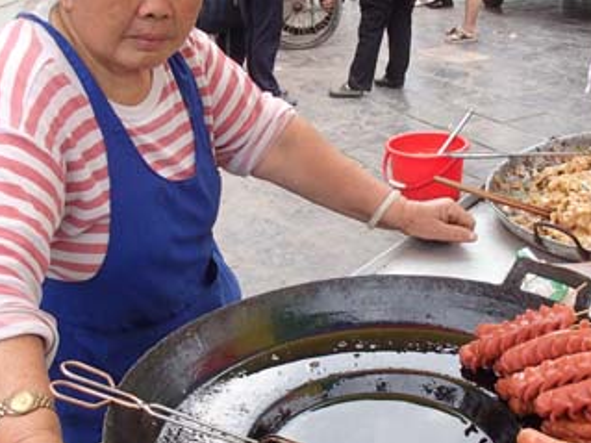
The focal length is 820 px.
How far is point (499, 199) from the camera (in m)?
2.391
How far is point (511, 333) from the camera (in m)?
1.591
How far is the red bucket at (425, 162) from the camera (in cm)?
281.8
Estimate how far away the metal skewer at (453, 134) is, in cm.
272.3
